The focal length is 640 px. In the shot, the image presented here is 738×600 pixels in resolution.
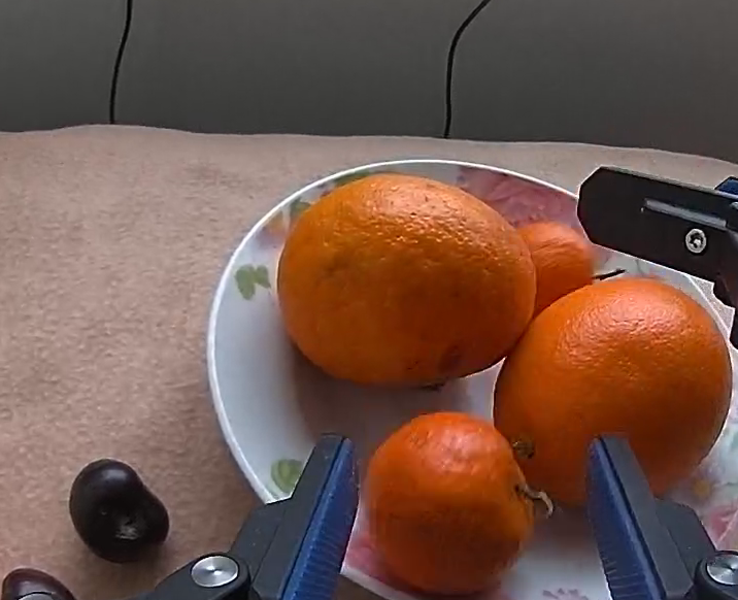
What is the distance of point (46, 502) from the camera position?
0.160 metres

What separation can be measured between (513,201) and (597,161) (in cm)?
11.2

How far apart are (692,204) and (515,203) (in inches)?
5.07

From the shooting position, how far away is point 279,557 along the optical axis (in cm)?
8.4

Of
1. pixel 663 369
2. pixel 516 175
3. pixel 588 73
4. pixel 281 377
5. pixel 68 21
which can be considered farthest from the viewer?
pixel 588 73

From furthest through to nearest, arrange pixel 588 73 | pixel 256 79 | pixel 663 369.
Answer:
pixel 588 73 > pixel 256 79 > pixel 663 369

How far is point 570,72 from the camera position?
1.481ft

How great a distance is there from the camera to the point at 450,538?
12.2cm

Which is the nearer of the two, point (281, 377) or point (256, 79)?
point (281, 377)

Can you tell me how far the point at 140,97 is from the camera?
1.318 feet

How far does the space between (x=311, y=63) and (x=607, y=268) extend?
26.6 centimetres

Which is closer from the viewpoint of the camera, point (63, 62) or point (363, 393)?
point (363, 393)

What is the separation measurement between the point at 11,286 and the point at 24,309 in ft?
0.046

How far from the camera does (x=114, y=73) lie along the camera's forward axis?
15.04 inches

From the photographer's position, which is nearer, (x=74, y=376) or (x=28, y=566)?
(x=28, y=566)

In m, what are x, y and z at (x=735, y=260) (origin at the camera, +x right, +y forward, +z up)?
(0.068, 0.104, 0.007)

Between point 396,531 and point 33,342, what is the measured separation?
14.1 cm

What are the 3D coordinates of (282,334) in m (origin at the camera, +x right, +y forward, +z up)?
(-0.026, 0.192, -0.010)

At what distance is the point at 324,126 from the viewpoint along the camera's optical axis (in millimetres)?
448

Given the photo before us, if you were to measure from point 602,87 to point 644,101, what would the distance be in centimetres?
5.0

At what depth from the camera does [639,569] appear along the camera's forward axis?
7.7 cm

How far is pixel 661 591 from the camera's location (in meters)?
0.071

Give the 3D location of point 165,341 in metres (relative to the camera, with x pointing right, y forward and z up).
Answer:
(-0.069, 0.205, -0.014)
